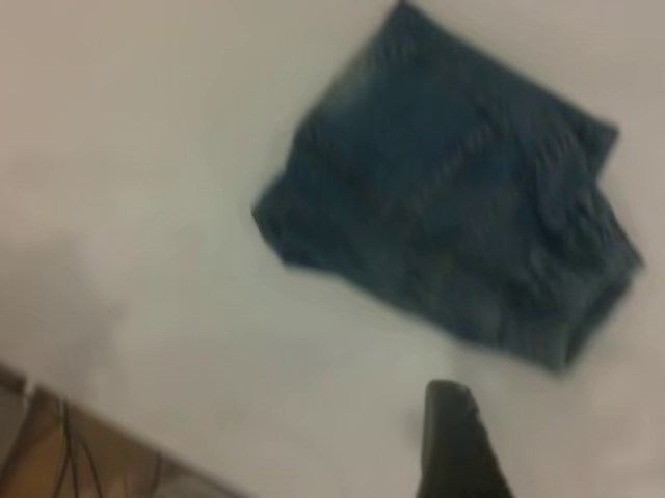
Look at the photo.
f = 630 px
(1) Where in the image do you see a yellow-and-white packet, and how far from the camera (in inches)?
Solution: This image doesn't seem to have a yellow-and-white packet in it.
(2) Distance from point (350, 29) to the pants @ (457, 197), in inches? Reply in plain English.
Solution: I get 6.9 inches.
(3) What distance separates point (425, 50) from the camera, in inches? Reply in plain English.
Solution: It's roughly 20.5 inches from the lens.
